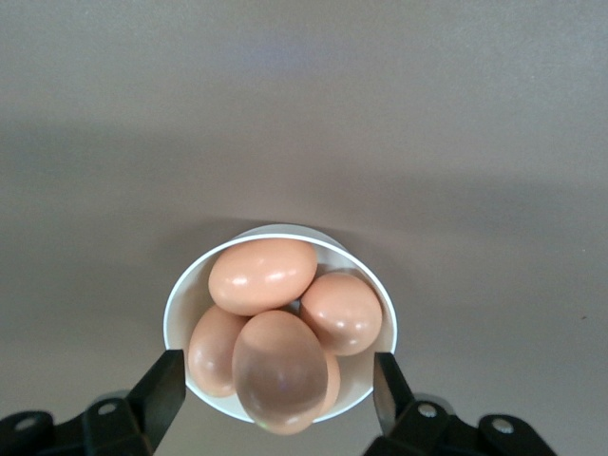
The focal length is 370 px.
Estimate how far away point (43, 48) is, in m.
0.18
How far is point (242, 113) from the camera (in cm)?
19.1
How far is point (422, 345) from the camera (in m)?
0.24
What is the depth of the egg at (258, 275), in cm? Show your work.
Actual span ~ 5.8 cm
Endpoints: (209, 291), (316, 257)
Span in pixels = sqrt((316 - 209)**2 + (291 - 257)**2) = 112 px
Depth = focal length * actual span / span in pixels = 370 * 5.8 / 112 = 19.2 cm
